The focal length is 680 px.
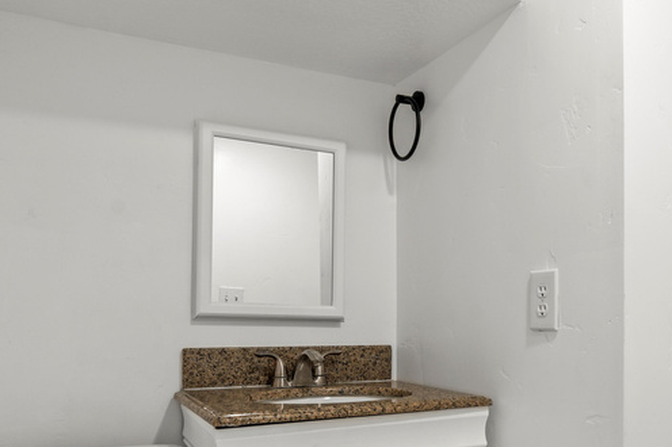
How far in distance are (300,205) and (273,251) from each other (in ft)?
0.55

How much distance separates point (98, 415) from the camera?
186 cm

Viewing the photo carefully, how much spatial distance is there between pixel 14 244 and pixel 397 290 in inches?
42.3

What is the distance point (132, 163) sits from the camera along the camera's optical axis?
6.51ft

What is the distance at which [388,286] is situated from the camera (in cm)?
220

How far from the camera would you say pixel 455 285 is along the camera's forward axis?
6.05ft

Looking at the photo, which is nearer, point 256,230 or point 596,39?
point 596,39

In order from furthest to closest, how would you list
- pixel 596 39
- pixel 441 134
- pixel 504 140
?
pixel 441 134 → pixel 504 140 → pixel 596 39

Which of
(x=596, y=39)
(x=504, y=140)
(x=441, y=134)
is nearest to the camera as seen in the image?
(x=596, y=39)

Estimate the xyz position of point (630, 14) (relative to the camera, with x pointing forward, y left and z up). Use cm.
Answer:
(134, -58, 41)

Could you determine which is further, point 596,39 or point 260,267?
point 260,267

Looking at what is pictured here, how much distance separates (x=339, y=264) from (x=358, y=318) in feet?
0.63

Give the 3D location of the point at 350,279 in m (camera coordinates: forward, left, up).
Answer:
(2.16, -0.05, -0.18)

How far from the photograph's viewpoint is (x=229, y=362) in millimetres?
1983

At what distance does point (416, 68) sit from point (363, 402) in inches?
43.3

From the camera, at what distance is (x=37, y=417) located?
5.93ft

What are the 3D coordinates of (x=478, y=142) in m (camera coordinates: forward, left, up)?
(1.78, -0.38, 0.21)

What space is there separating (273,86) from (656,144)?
119 centimetres

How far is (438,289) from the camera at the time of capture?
194 centimetres

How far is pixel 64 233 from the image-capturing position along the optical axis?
1.90 metres

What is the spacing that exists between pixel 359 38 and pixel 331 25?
0.34ft

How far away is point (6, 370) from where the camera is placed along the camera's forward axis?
180 centimetres

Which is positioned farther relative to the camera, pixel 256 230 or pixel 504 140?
pixel 256 230
